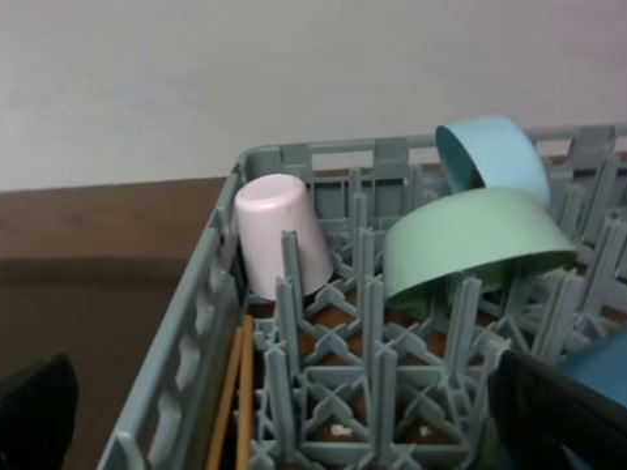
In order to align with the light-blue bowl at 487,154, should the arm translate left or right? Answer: Right.
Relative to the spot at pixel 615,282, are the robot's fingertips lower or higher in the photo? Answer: Lower.
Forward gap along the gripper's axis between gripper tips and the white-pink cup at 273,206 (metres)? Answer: 0.223 m.
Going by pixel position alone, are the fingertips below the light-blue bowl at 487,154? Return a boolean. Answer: True.
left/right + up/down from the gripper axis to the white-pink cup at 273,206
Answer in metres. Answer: 0.004 m to the left, 0.042 m down.
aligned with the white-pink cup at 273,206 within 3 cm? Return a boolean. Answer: False
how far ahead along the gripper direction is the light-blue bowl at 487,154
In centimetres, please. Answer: 23.9 cm.
